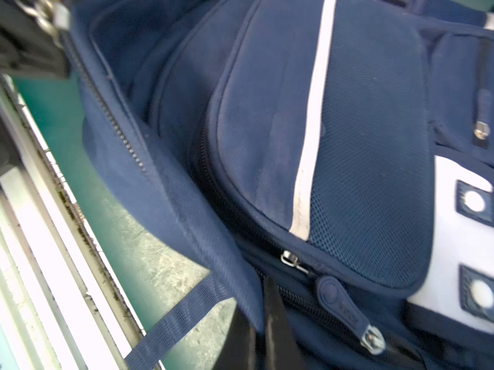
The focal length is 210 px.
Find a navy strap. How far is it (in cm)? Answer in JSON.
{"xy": [151, 356], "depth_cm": 19.4}
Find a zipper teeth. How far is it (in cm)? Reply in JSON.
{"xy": [83, 72], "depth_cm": 6.8}
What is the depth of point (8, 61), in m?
0.066
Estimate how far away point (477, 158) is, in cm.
16.4
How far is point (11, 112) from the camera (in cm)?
25.6
